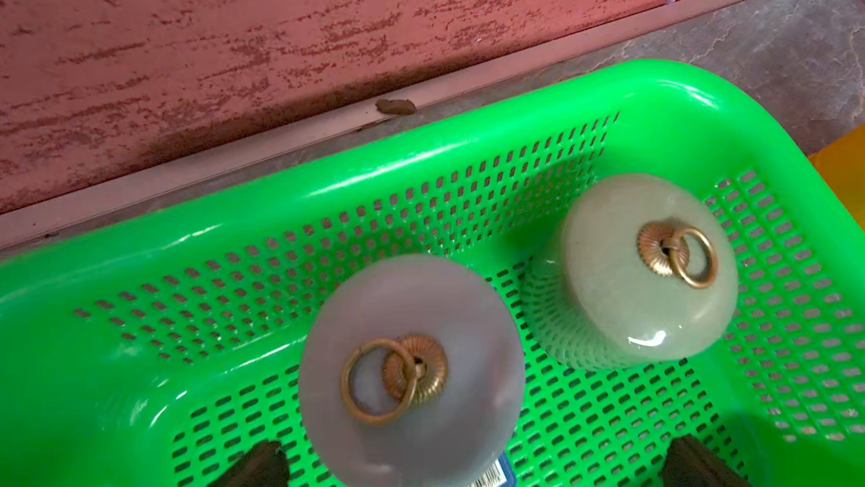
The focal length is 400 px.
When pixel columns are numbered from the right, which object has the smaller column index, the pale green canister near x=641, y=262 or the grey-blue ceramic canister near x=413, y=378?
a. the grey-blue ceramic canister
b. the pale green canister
b
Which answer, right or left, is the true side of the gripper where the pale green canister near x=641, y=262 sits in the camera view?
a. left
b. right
b
